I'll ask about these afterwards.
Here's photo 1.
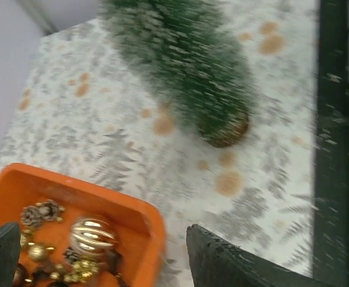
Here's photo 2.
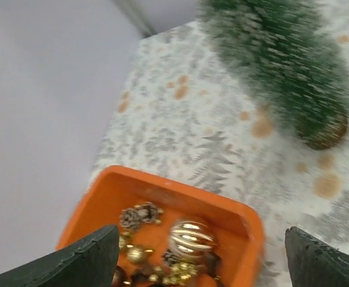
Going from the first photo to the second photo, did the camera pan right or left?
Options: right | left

left

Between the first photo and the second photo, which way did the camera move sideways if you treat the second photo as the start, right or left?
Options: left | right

right

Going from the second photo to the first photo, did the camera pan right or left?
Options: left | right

right

